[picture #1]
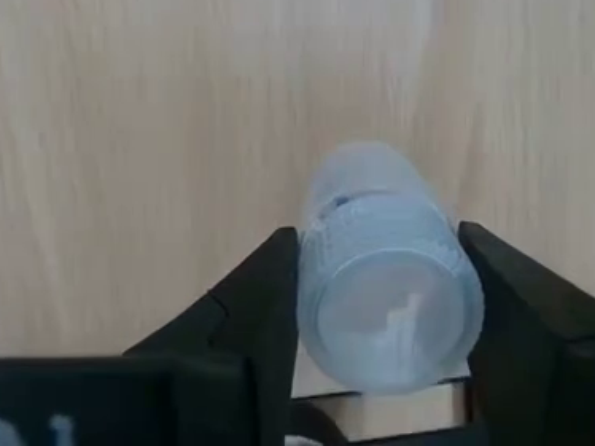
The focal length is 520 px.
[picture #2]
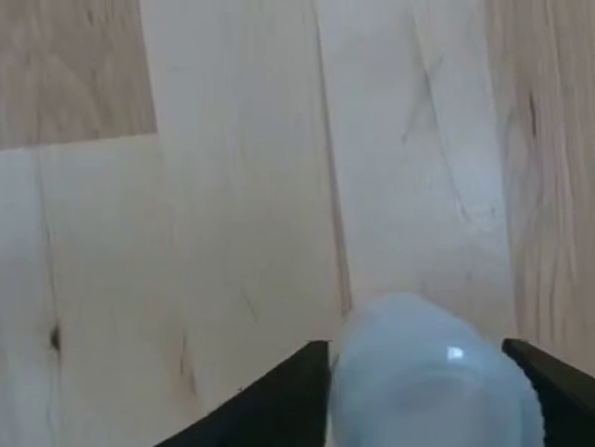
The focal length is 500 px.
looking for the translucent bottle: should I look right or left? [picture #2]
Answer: right
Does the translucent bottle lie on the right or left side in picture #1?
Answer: right
